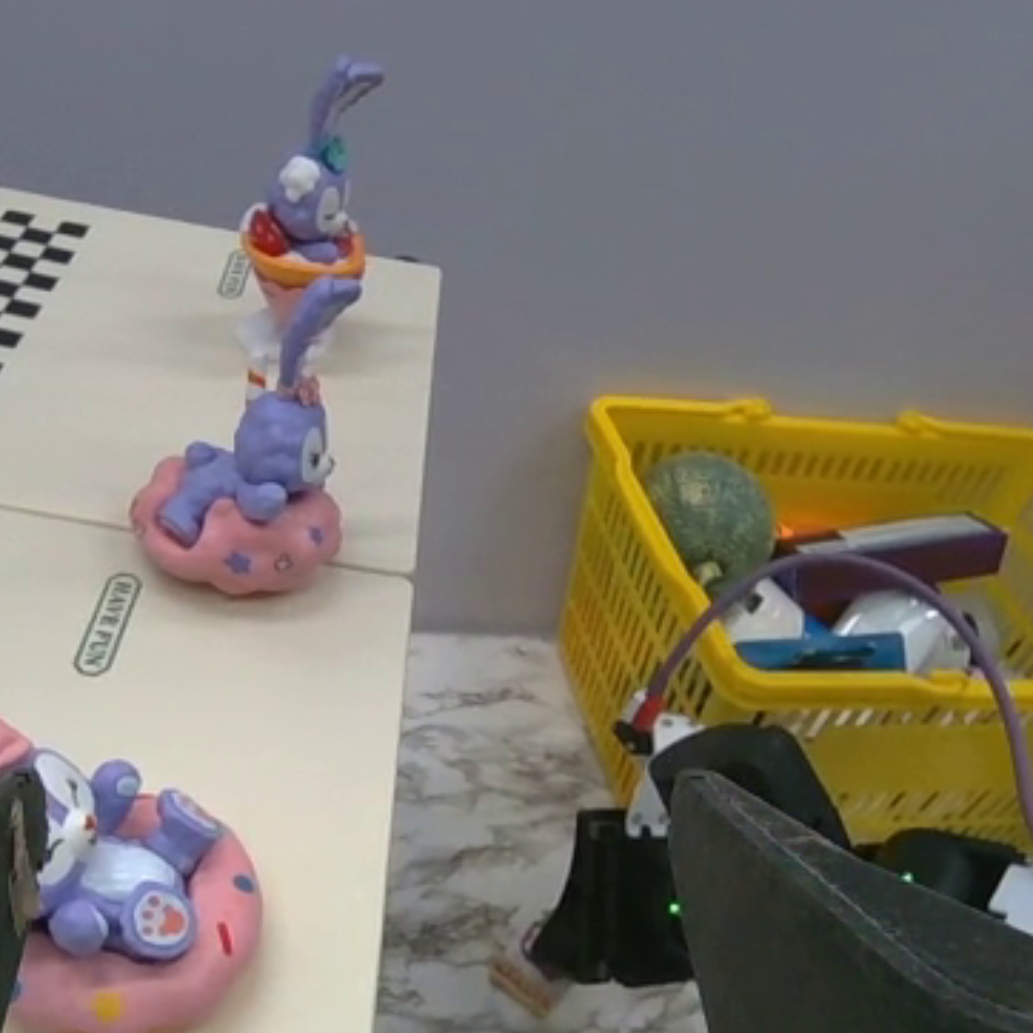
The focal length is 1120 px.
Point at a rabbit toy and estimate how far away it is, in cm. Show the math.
Pixel: (275, 460)
Endpoints: (251, 401), (333, 462)
Size in pixels = sqrt((333 - 251)**2 + (462 - 401)**2) = 102 px
Actual size ~ 3.0 cm
Depth = focal length * actual size / size in pixels = 1120 * 3.0 / 102 = 32.9 cm
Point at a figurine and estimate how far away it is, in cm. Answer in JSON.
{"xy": [243, 517], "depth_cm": 32.4}
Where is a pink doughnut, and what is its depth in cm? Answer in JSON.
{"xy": [104, 1003], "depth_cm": 22.5}
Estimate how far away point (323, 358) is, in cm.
45.3
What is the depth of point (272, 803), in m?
0.290
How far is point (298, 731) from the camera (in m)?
0.309
